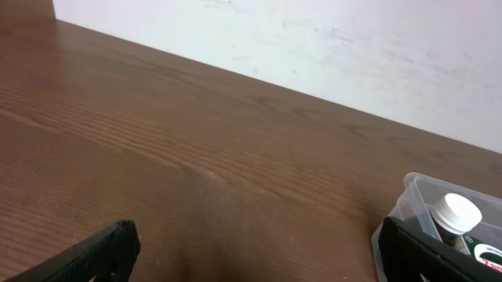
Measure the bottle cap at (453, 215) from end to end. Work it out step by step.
Real span ≈ 3.3 cm
Edge pixels: (443, 226), (469, 200)
Span in pixels = √((469 - 443)² + (226 - 200)²) = 37 px
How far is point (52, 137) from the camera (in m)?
0.318
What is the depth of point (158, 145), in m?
0.353
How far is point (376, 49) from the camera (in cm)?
52.9
